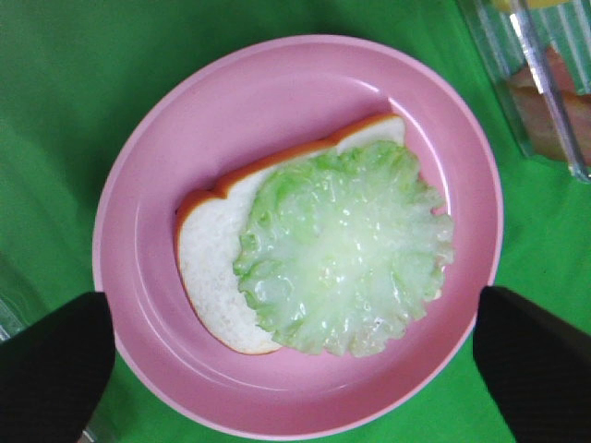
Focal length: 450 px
Depth reading at point (118, 66)? [millimeters] Leave out the unit. -> 218
How far away from the viewer does the lettuce at (345, 249) sit? [millimeters] Leave out the unit. -> 236
quick q: point (546, 188) under 100 mm from the cam? Answer yes or no. -> No
Estimate the distance from the camera to the bread at (208, 268). [millimeters] Leave out the unit. -> 226
